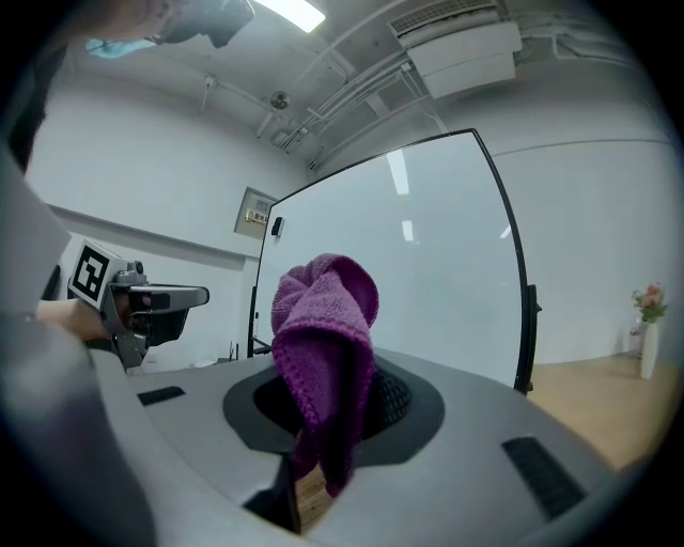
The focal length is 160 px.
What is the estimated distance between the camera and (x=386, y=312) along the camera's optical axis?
46.5cm

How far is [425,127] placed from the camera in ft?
3.802

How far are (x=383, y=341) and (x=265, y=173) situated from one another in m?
2.122

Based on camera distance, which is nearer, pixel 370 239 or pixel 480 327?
pixel 480 327

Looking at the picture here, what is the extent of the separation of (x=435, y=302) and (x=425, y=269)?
0.096 m

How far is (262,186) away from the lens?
1663mm

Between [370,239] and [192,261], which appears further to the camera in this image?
[192,261]

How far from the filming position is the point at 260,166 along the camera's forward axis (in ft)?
5.375

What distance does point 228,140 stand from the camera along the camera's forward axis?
4.345ft

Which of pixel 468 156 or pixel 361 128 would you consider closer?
pixel 468 156

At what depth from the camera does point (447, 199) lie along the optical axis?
0.415 metres

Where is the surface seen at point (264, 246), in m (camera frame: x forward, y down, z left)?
(0.974, -0.140, 0.486)

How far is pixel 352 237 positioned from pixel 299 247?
0.293 m

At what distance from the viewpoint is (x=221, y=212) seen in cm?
133.1

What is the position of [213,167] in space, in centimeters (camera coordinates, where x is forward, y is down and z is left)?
(123.9, -104.5, 131.2)

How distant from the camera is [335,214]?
0.671 m

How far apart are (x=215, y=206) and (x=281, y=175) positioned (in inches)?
37.27
